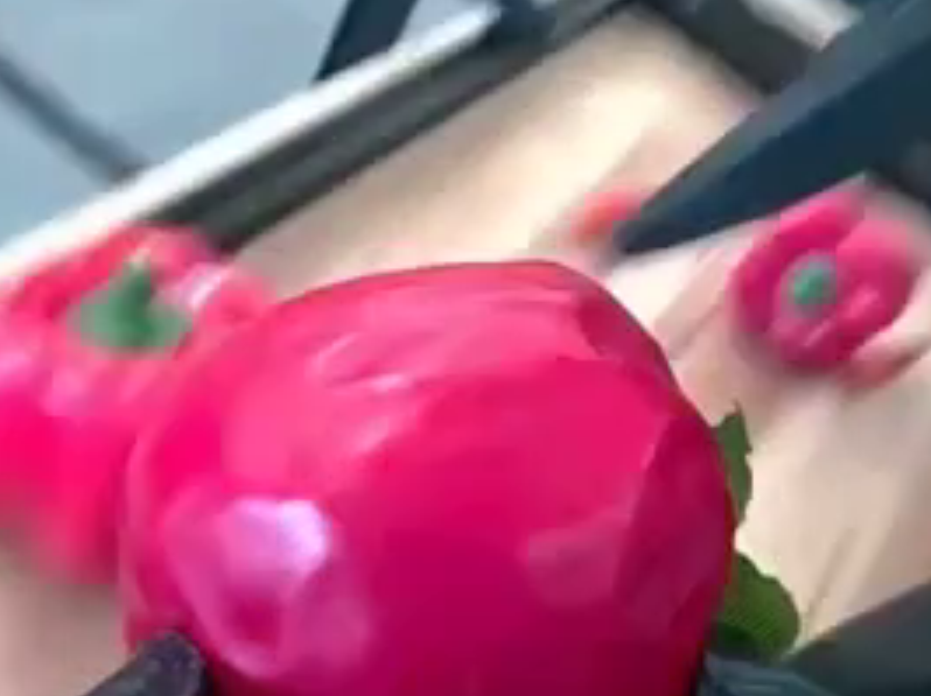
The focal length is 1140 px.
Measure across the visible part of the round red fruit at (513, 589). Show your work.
Real size ≈ 5.3 cm
Edges: (127, 589), (722, 589)
Size in the image = 722 - 127 = 595 px
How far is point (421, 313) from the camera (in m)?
0.102
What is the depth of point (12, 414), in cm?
24.7
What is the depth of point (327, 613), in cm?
9.2
